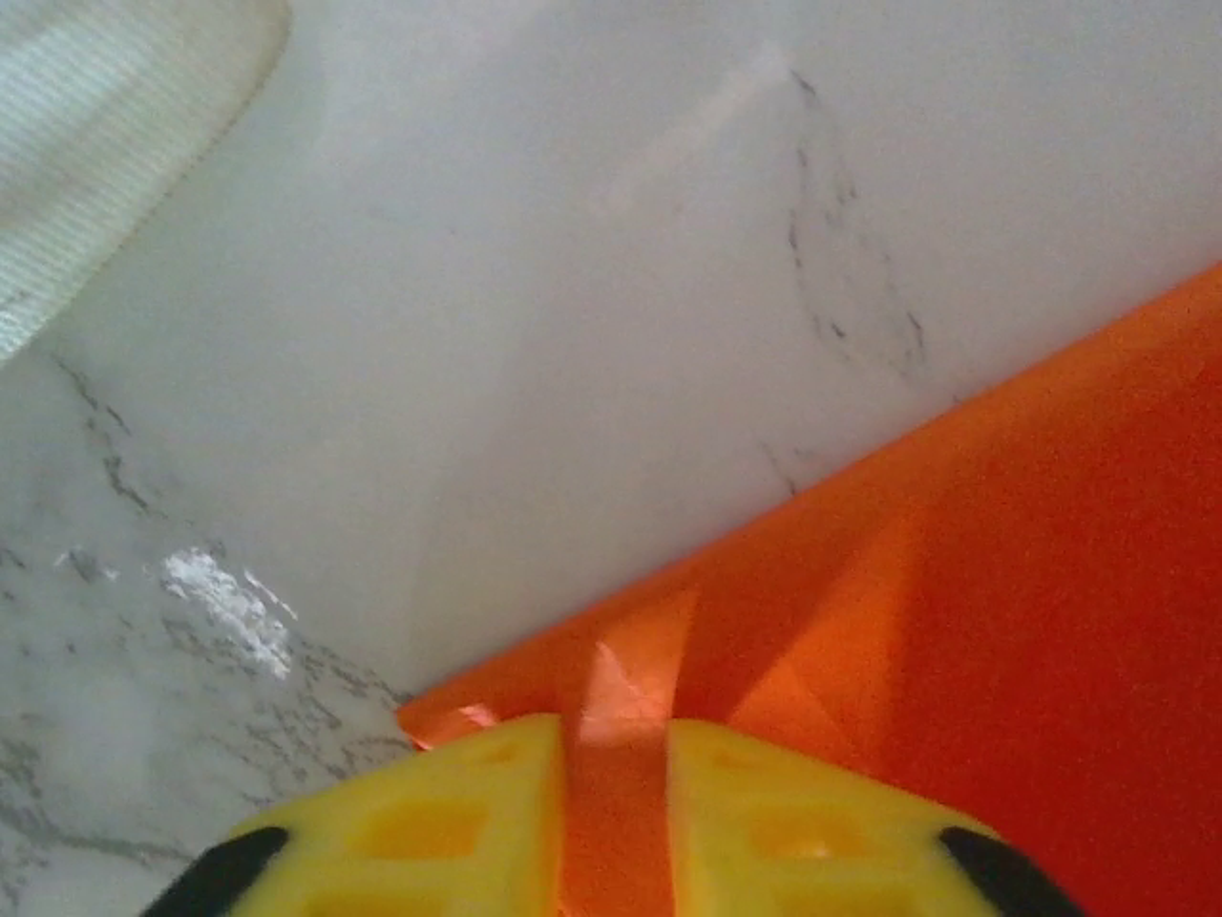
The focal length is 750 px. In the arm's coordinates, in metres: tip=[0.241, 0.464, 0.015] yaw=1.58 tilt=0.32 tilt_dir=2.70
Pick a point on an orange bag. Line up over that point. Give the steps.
Orange bag: pixel (974, 621)
Spot straight below the gripper: (615, 754)
Error right in the image ≈ 0.045 m
Error up in the image ≈ 0.016 m
Image right, in the arm's axes = (cos(yaw), sin(yaw)) = (cos(1.58), sin(1.58)) = (-0.009, 1.000)
Image up, in the arm's axes = (-sin(yaw), cos(yaw)) = (-1.000, -0.009)
Move = error right × image right + error up × image up = 0.045 × (-0.009, 1.000) + 0.016 × (-1.000, -0.009) = (-0.016, 0.045) m
Goal = tip + move = (0.241, 0.464) + (-0.016, 0.045) = (0.225, 0.509) m
Distance to move = √((-0.016)² + 0.045²) = 0.048 m
Lined up to begin with (within 0.02 m)? 0.048 ≥ 0.02, so no
